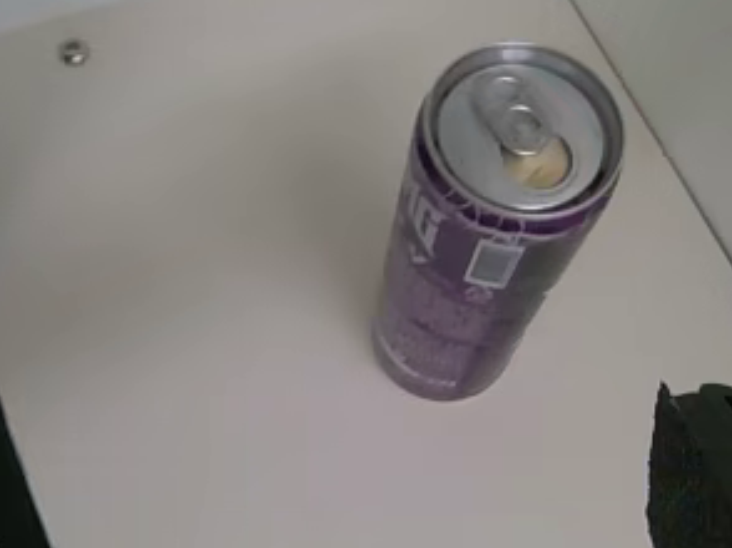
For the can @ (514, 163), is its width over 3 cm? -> Yes.
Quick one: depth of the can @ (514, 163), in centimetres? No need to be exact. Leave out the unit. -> 25
